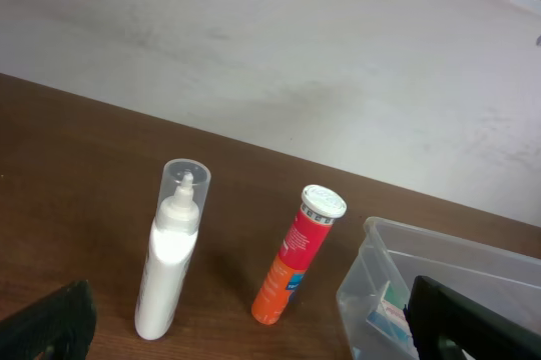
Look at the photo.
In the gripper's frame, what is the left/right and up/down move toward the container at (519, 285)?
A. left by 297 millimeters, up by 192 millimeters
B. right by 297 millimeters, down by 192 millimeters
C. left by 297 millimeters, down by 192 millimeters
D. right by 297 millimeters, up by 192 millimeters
B

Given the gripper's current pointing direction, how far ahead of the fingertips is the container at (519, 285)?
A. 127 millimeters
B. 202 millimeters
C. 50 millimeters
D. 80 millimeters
B

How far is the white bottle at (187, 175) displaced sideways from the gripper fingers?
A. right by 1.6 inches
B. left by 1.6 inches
B

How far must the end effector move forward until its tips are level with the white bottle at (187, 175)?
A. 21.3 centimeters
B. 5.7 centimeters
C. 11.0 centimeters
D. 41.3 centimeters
C

